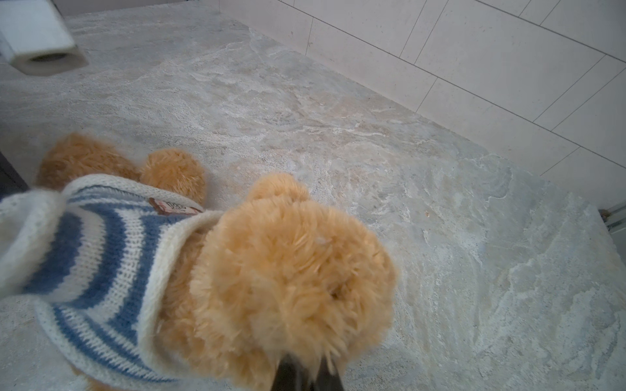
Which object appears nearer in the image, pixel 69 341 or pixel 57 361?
pixel 69 341

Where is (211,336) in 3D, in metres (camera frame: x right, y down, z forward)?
(-0.037, 0.048, 0.090)

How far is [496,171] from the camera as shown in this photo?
18.16 inches

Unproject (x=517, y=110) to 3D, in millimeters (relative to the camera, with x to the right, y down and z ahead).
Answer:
(455, -197, 464)

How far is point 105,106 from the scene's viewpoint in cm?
32.5

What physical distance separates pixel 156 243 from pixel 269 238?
5.5cm

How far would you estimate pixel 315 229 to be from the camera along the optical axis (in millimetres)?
92

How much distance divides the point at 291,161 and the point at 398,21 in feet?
1.340

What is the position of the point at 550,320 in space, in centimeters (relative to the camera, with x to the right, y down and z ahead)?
(32.2, 13.1, 28.3)

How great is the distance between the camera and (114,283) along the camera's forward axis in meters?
0.090

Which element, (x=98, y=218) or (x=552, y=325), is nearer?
(x=98, y=218)

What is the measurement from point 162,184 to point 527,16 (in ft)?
2.094

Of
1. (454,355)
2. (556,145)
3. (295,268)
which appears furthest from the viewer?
(556,145)

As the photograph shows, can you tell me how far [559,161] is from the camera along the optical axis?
473mm

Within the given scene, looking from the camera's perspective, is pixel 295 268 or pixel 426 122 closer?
pixel 295 268

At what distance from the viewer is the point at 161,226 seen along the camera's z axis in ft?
0.352

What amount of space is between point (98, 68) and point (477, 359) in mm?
662

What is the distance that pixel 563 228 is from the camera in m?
0.401

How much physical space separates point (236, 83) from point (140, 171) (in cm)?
27.0

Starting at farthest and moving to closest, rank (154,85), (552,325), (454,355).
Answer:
(154,85) → (552,325) → (454,355)

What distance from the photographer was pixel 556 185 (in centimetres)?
48.6

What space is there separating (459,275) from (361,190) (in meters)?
0.167

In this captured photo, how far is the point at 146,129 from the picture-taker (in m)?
0.316
